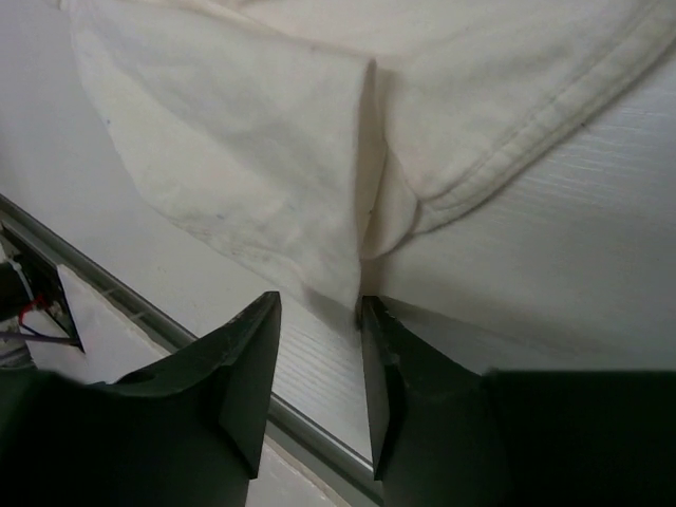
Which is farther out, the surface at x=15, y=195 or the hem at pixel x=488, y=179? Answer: surface at x=15, y=195
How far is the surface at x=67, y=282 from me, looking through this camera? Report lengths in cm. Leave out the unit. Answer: 39.8
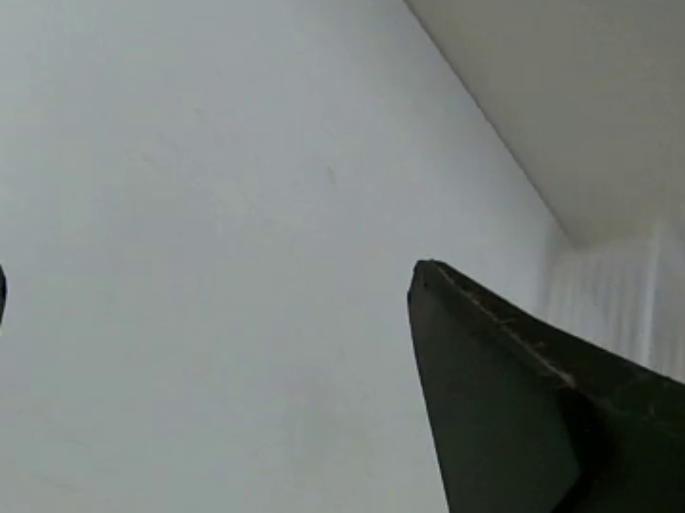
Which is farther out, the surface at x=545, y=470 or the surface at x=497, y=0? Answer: surface at x=497, y=0
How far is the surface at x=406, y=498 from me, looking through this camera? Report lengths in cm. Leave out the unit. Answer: 57.5
